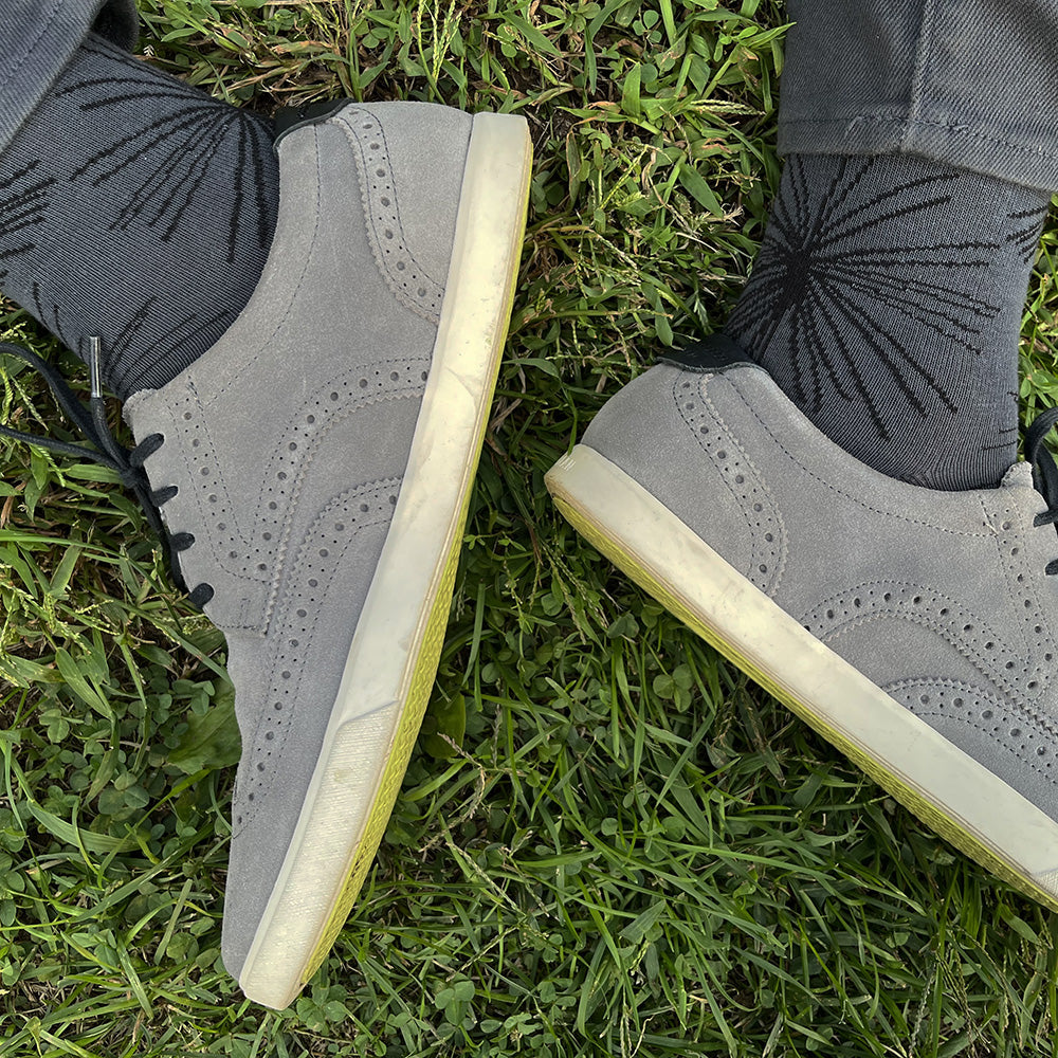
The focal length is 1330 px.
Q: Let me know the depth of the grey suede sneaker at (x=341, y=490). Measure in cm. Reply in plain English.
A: I'd estimate 42.0 centimetres.
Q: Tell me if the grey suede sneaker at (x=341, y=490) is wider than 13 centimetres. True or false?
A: false
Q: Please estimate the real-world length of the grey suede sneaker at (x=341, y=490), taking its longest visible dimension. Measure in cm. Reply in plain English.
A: Somewhere around 28.4 centimetres.
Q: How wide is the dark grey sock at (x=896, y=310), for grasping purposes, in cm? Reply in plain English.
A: The dark grey sock at (x=896, y=310): about 9.3 centimetres.
